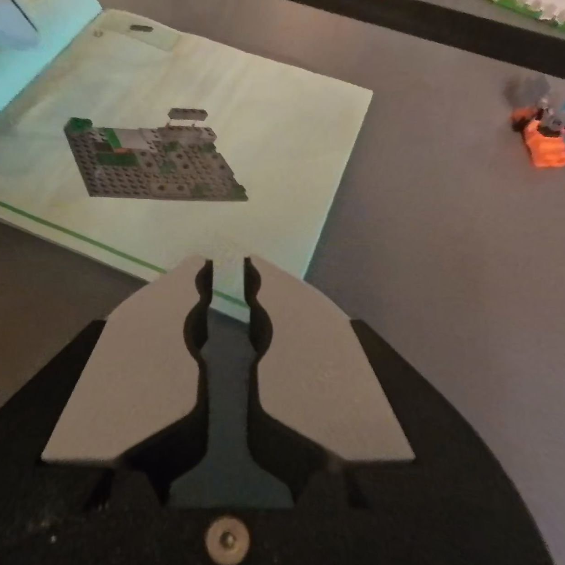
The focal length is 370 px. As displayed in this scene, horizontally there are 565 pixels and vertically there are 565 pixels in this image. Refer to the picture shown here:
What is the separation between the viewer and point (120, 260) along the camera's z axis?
16.6 centimetres

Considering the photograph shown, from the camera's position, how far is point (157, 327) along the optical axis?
88 mm

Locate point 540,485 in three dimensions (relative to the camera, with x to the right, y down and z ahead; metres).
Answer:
(0.097, 0.078, 0.159)

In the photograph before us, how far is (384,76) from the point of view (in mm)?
258

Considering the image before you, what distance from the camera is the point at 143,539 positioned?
0.05 metres

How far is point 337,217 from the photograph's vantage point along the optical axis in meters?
0.20

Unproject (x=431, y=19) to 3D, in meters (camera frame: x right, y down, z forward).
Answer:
(0.107, -0.196, 0.294)

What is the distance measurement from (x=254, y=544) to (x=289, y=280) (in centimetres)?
7.3

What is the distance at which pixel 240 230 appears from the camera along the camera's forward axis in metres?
0.18

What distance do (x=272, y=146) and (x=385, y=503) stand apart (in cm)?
19.2

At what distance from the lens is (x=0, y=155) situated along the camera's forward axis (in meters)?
0.18

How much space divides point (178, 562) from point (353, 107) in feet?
0.81

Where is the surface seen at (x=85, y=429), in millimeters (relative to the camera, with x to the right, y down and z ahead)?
(-37, 27, 63)

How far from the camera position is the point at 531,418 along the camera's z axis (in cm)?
17.0

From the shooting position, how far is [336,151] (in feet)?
0.72
